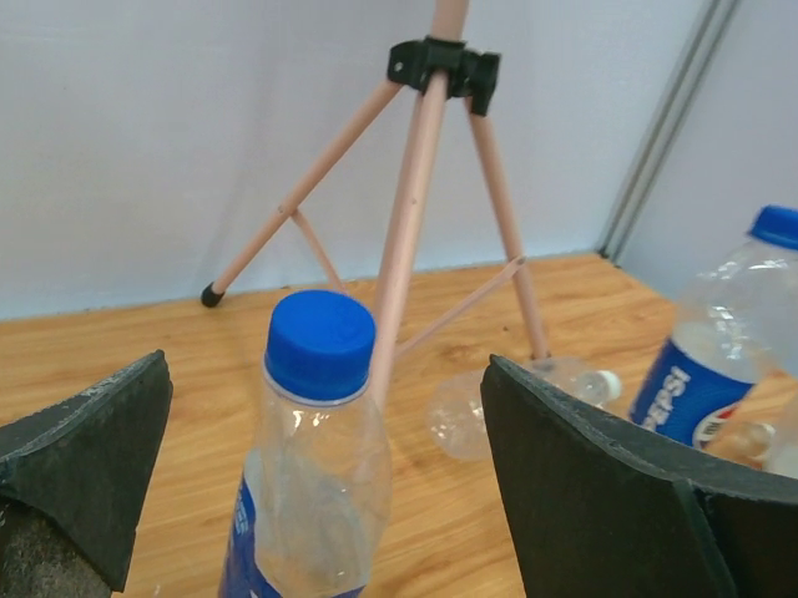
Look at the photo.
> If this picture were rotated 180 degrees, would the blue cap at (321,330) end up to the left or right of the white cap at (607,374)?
right
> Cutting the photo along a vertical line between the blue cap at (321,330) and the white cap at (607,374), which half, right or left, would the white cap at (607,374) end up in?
right
